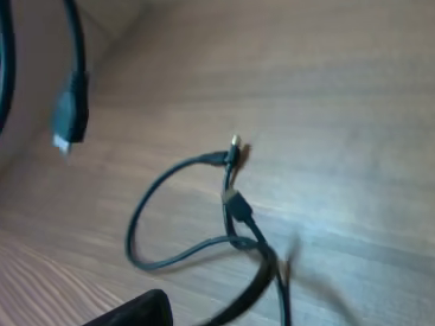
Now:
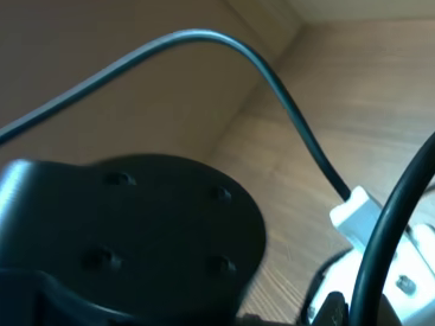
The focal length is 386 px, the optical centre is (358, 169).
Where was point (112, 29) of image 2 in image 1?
out of view
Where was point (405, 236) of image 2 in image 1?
moved
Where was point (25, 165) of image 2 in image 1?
moved
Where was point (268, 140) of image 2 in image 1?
[96, 130]
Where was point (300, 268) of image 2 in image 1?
[133, 276]
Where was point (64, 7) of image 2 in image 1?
out of view
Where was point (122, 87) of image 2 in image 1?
out of view
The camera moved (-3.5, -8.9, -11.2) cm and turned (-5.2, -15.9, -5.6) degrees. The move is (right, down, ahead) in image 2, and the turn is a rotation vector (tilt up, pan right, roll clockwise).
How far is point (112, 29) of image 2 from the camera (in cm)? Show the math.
Match in image 1: out of view, so can't triangulate
Estimated depth: about 70.7 cm
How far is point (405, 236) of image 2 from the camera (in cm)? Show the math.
Match in image 1: it moved, so can't triangulate
Estimated depth: about 16.4 cm
